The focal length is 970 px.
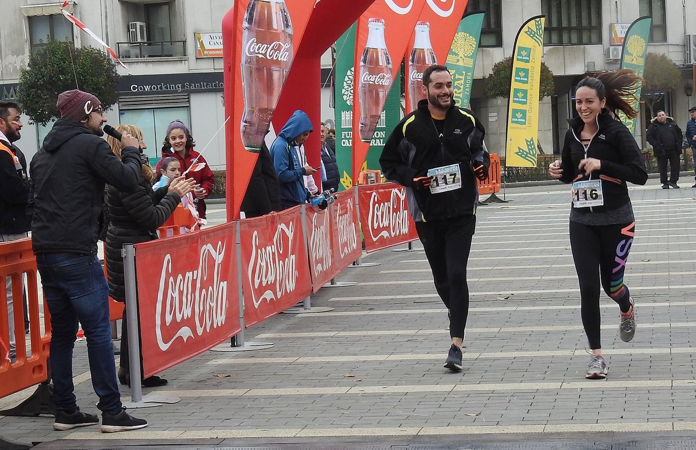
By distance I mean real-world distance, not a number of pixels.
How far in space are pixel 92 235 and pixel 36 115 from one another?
112 ft

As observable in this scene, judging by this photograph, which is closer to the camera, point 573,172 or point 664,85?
point 573,172

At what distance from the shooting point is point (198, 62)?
42375 millimetres

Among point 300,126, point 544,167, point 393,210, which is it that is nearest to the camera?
point 300,126

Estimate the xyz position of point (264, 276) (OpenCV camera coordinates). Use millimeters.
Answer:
(-748, 464, 8750)

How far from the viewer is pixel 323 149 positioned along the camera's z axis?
1495 cm

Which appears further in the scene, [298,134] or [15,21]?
[15,21]

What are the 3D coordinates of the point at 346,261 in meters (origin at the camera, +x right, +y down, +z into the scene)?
(-0.02, 0.47, 12.45)

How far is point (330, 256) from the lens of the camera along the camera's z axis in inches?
447

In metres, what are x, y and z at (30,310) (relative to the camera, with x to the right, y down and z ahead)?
(-2.06, 0.56, 6.31)

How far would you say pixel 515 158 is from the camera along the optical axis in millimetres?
23578

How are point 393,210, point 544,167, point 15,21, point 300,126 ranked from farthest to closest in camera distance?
1. point 15,21
2. point 544,167
3. point 393,210
4. point 300,126

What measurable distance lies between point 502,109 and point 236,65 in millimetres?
38810

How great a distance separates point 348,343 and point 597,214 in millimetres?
2635

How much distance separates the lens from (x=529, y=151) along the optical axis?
78.2 feet

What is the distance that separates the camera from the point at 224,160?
138ft

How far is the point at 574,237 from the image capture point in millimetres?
6551

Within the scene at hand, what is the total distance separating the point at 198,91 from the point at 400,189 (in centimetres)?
2876

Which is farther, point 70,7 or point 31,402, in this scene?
point 70,7

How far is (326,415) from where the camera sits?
5.84 metres

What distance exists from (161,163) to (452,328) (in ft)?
11.0

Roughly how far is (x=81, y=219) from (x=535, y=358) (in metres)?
3.42

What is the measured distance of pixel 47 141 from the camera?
5.66 m
